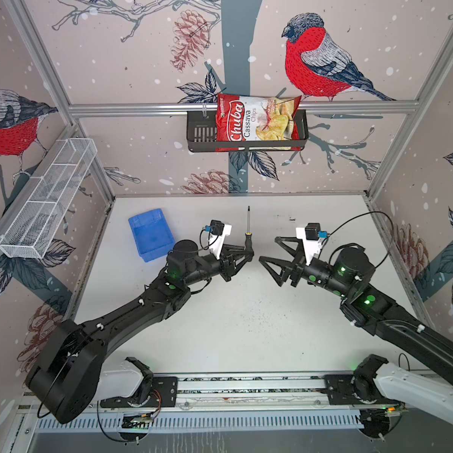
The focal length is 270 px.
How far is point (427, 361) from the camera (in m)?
0.481
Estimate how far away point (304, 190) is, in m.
1.275
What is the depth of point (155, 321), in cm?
57.2
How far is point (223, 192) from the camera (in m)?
1.273
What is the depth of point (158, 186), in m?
1.243
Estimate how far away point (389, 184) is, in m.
1.184
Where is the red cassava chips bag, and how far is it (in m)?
(238, 117), 0.888 m
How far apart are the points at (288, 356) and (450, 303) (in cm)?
52.6
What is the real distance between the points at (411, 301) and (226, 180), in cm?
83.0
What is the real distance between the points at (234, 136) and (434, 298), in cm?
85.3
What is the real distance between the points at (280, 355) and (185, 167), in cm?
80.0
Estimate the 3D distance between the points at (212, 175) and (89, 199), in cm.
52.2
